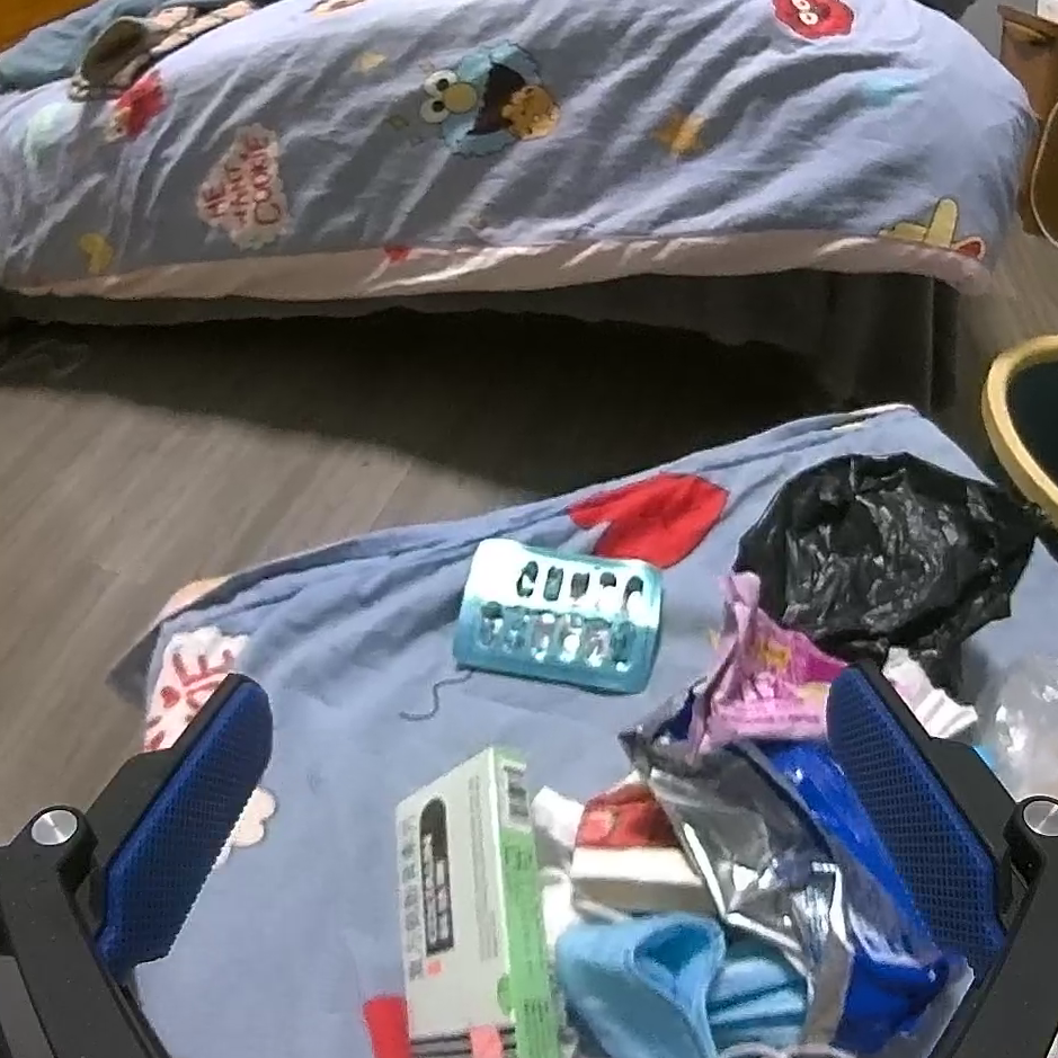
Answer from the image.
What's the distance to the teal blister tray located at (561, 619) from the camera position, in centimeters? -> Looks like 33.7cm.
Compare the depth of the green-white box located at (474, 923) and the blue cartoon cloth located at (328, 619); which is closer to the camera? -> The green-white box is closer to the camera.
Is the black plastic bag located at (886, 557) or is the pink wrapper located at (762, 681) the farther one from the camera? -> My answer is the black plastic bag.
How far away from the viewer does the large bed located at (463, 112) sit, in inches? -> That's 24.2in.
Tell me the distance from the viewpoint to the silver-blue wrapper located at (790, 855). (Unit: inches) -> 7.8in or so.
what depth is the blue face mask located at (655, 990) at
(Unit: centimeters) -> Roughly 16.4cm.
